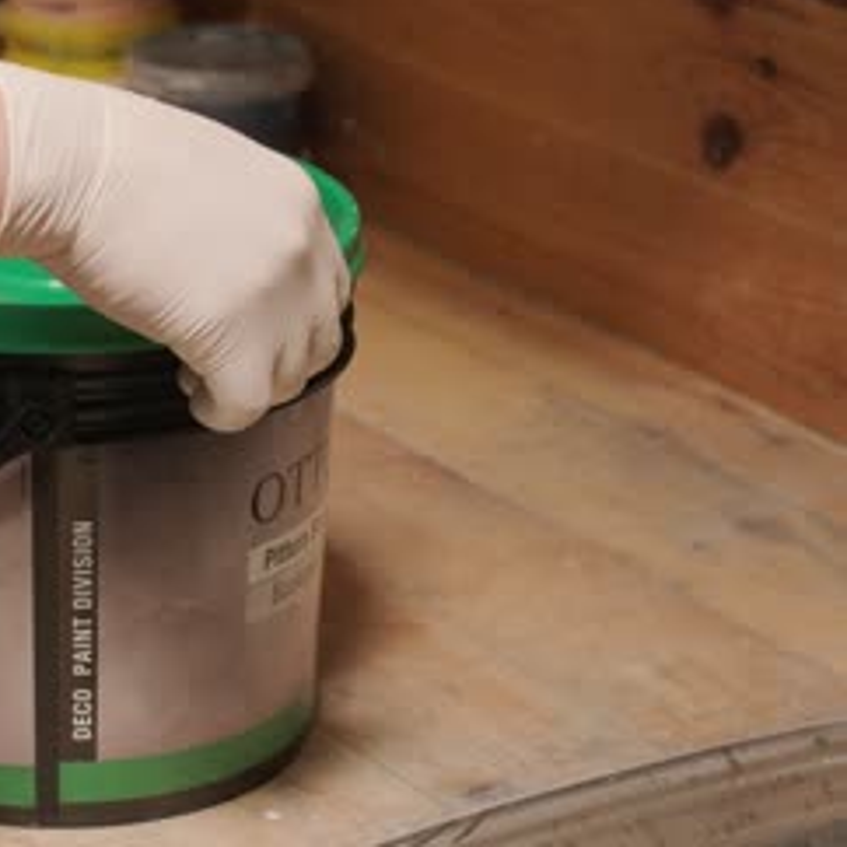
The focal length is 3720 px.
I need to know which is nearer the camera, the green plastic lid or the yellow lid container at (82, 29).
[A] the green plastic lid
[B] the yellow lid container
Answer: [A] the green plastic lid
Tell me how far into the scene the paint bucket at (43, 551) sits, measured from the camera.
[A] 443 centimetres
[B] 825 centimetres
[C] 127 centimetres
[D] 237 centimetres
Answer: [C] 127 centimetres
In terms of distance to the camera, which is greater: the white latex glove at (176, 236) or the blurred container on shelf at (232, 78)?
[A] the white latex glove
[B] the blurred container on shelf
Answer: [B] the blurred container on shelf
